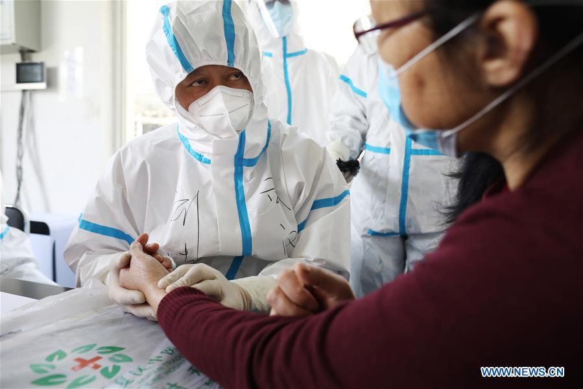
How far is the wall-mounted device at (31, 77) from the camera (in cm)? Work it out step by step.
Opposite edges: (15, 75), (46, 75)
Physical span ~ 21.5 cm
Span in pixels = 46 - 15 = 31 px
Focal length ~ 450 px
Distance from the camera = focal length * physical span / span in pixels = 450 * 21.5 / 31 = 312.1 cm
